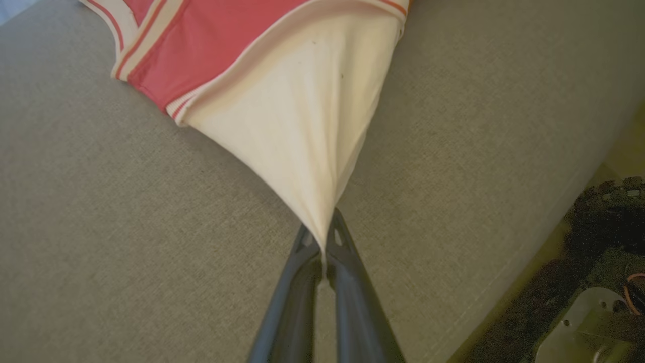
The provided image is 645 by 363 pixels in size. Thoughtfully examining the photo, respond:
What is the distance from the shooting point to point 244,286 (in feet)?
0.457

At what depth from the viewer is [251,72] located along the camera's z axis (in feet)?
0.447

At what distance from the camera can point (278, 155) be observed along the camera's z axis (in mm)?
117

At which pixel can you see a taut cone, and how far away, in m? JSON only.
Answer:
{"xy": [302, 125], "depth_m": 0.118}

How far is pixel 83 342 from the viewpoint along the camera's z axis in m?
0.136

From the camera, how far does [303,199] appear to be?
0.105 m

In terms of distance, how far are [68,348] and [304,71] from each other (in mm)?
214

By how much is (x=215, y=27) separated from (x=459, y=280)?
0.722ft

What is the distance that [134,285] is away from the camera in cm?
14.2

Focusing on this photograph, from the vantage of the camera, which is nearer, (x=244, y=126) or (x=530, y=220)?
(x=244, y=126)

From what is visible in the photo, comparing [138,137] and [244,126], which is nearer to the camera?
[244,126]

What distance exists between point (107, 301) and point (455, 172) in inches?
8.99

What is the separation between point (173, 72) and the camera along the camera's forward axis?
0.153 meters

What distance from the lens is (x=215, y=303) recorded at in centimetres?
13.8

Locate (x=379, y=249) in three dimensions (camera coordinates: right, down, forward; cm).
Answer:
(3.4, 4.5, 14.6)

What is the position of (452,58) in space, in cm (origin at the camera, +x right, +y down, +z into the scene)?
(9.3, -8.2, 17.2)

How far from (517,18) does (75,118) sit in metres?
0.340
